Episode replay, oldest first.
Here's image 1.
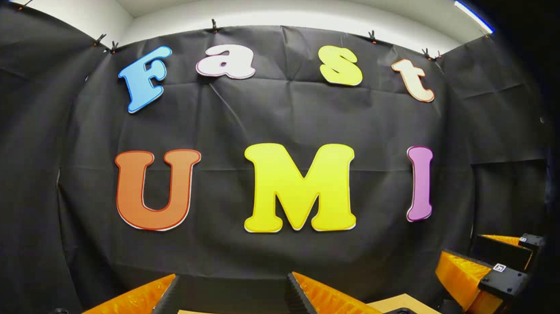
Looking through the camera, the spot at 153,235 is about 21.0 in away.
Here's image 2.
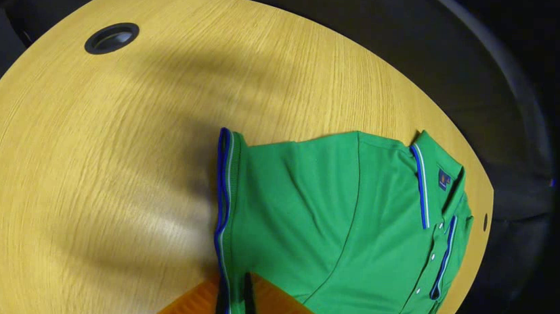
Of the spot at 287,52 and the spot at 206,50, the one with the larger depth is the spot at 287,52.
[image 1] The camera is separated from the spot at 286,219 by 24.0 in.
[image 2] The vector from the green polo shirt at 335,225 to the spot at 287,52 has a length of 7.2 in.
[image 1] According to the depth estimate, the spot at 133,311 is 2.4 in from the camera.
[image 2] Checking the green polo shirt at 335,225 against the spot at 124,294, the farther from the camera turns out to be the green polo shirt at 335,225.
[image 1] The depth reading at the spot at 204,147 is 25.1 in.
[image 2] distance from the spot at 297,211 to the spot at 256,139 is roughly 2.5 in
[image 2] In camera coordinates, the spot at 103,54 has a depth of 4.9 in.
